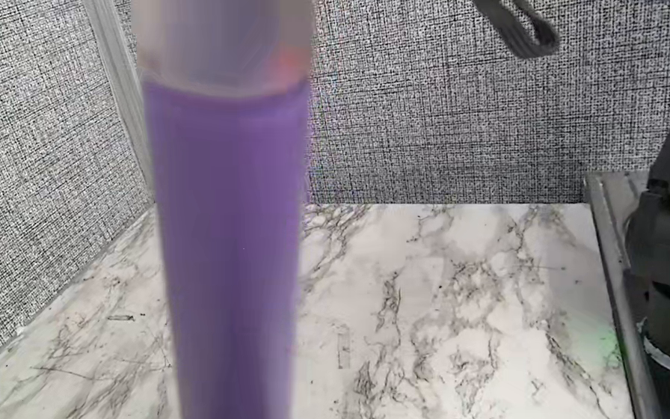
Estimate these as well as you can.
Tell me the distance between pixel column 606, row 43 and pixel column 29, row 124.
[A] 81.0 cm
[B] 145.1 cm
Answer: A
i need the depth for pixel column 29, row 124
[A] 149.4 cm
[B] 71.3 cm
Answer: B
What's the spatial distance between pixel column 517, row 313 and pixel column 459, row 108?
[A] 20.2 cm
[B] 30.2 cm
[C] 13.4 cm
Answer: B
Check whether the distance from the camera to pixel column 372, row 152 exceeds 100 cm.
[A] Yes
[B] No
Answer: B
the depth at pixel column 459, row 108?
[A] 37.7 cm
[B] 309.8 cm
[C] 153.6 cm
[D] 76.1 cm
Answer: D
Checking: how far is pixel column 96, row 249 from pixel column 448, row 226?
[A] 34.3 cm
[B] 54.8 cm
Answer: B
